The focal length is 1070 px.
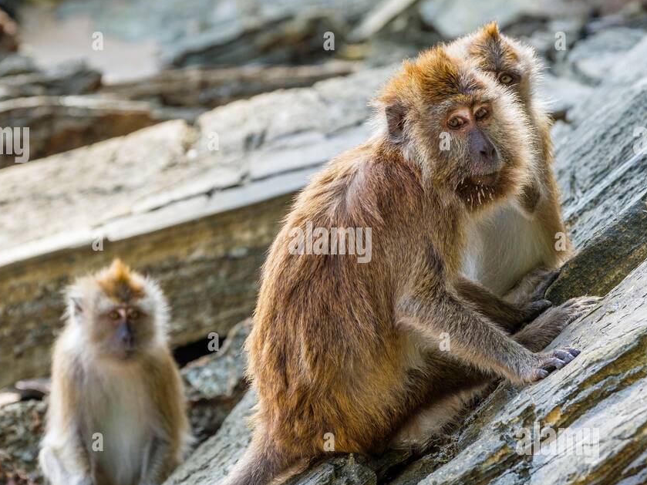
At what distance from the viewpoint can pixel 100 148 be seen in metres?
11.2

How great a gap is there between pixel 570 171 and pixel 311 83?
6.32 meters

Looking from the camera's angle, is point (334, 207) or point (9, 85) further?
point (9, 85)

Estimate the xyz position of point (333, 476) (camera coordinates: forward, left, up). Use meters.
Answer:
(4.91, -0.05, -1.09)

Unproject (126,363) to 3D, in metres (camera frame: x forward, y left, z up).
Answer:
(7.90, 1.46, -0.90)

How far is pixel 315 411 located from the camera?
495 cm

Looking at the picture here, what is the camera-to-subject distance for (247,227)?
29.9ft

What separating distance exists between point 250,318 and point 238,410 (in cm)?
180

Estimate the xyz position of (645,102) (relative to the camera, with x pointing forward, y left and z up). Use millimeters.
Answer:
(7175, -2154, 934)

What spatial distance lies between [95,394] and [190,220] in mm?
1865

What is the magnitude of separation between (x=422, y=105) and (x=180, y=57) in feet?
38.3

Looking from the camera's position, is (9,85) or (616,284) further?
(9,85)

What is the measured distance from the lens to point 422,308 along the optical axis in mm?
4845

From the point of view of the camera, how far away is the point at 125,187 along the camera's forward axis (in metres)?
10.1

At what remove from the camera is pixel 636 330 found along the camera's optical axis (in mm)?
4225

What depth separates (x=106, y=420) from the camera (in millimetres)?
7900

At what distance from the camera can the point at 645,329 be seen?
4178mm

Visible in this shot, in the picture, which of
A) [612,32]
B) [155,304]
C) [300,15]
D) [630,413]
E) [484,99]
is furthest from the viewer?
[300,15]

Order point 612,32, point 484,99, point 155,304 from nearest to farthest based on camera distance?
point 484,99
point 155,304
point 612,32

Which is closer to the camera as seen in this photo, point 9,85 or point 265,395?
point 265,395

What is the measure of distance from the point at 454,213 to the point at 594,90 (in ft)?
15.6

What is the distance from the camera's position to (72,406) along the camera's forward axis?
7761 mm

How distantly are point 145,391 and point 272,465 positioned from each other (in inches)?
118
